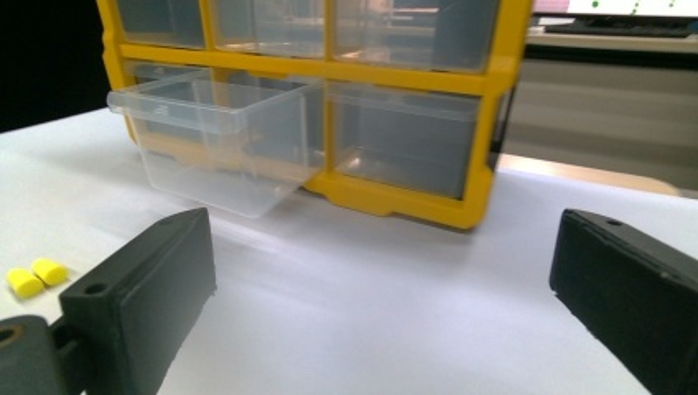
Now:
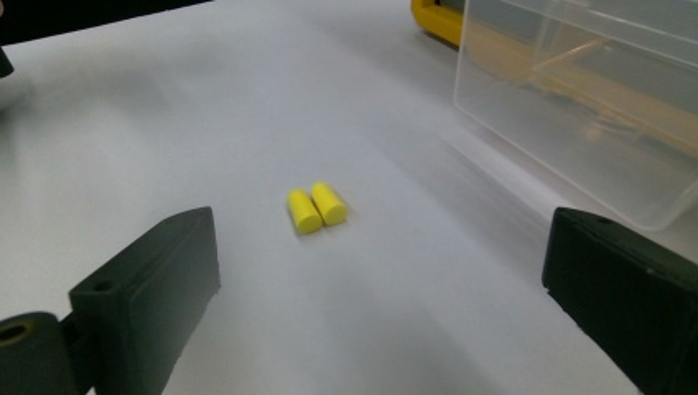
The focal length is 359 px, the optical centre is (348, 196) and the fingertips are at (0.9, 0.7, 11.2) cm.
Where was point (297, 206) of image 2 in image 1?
[16, 277]
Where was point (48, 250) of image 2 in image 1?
out of view
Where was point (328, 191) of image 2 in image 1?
[48, 262]
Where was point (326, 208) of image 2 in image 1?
[45, 272]
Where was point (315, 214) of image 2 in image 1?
[34, 279]
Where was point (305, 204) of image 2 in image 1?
[24, 275]
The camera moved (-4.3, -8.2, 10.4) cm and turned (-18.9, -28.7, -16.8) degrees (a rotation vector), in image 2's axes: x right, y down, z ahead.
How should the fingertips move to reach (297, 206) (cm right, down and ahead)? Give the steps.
Same point in image 1: (16, 277)
Lens distortion: small
With the camera's turn undone = (16, 277) rotated by (18.9, 28.7, 16.8) degrees = (263, 98)
Parallax in y = 98 - 206 = -108 px
Pixels from centre = 98 - 196 = -98 px
Depth = (focal length * move down - pixels from centre * move ahead) / parallax = (359 * (-8.2) - (-98) * 10.4) / (-108) = (-2943.8 - (-1019.2)) / (-108) = -1924.6 / (-108) = 17.8 cm
Right of the camera = (x - centre x) * depth / focal length = (297 - 348) * 17.8 / 359 = -2.5 cm
Down from the camera = (y - centre y) * depth / focal length = (206 - 196) * 17.8 / 359 = 0.5 cm
From the fingertips = (right, down, depth) - fingertips = (-2.5, 0.5, 17.8) - (0.9, 0.7, 11.2) = (-3.4, -0.2, 6.6) cm
Between the fingers? no
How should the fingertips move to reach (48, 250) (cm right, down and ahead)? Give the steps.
Same point in image 1: out of view, so can't triangulate
Depth: about 17.9 cm
Right of the camera = (x - centre x) * depth / focal length = (48 - 348) * 17.9 / 359 = -15.0 cm
Down from the camera = (y - centre y) * depth / focal length = (250 - 196) * 17.9 / 359 = 2.7 cm
From the fingertips = (right, down, depth) - fingertips = (-15.0, 2.7, 17.9) - (0.9, 0.7, 11.2) = (-15.9, 2.0, 6.7) cm
Between the fingers? no
